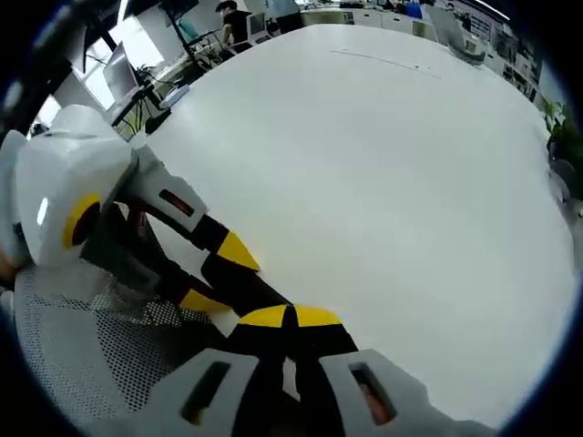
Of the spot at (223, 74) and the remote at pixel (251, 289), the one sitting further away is the spot at (223, 74).
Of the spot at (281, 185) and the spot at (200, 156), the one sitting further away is the spot at (200, 156).
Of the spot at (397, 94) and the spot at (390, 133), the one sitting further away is the spot at (397, 94).
